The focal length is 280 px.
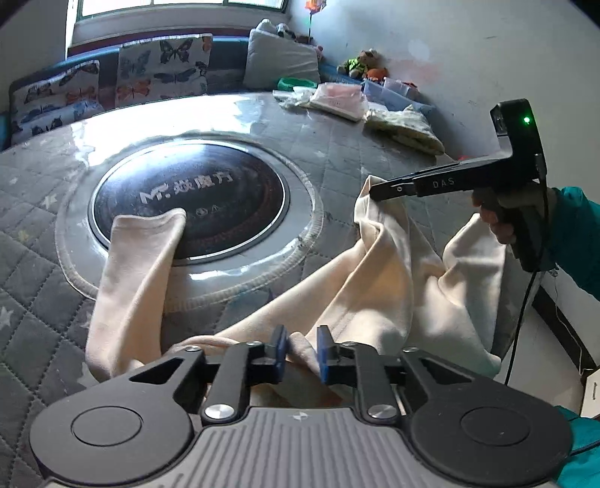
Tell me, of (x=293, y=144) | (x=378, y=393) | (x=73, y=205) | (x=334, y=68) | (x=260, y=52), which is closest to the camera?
(x=378, y=393)

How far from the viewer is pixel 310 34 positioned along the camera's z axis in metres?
1.95

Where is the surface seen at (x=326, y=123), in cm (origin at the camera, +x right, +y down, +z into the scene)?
(4.9, -28.8, 51.9)

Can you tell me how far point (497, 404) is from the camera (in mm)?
52

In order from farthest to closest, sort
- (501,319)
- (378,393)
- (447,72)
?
(447,72)
(501,319)
(378,393)

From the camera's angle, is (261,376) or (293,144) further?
(293,144)

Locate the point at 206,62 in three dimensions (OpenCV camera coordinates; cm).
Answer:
(-61.8, -130.3, 137.6)

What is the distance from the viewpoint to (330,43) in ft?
6.09

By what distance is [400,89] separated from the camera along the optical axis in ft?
4.61

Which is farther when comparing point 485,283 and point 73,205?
point 485,283

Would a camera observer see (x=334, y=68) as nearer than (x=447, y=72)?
No

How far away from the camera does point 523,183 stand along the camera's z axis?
7.54 inches

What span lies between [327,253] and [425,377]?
19.4 centimetres

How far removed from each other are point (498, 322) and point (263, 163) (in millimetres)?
355

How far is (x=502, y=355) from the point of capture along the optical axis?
0.748 feet

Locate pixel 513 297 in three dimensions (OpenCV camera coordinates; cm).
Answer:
(28.3, 4.5, 29.3)

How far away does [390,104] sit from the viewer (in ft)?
4.81

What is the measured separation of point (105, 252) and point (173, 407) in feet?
0.70

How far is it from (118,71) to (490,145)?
226.4 cm

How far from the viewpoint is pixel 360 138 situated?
0.50 m

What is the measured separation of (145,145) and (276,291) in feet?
1.02

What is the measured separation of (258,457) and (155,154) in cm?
38.7

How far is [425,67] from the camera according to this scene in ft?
4.54
